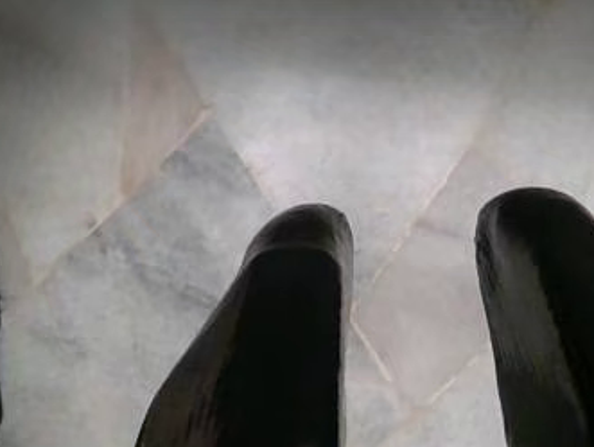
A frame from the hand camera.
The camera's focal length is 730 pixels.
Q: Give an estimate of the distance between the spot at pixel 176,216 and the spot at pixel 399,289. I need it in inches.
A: around 8.2 in
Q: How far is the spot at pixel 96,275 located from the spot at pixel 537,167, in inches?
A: around 16.0 in
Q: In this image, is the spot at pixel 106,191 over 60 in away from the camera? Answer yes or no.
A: no
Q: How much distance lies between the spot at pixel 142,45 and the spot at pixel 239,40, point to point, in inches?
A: around 3.4 in
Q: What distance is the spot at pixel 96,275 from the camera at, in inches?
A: around 25.9 in
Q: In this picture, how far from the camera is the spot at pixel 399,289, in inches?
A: around 25.3 in
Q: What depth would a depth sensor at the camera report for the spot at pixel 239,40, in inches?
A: around 25.4 in
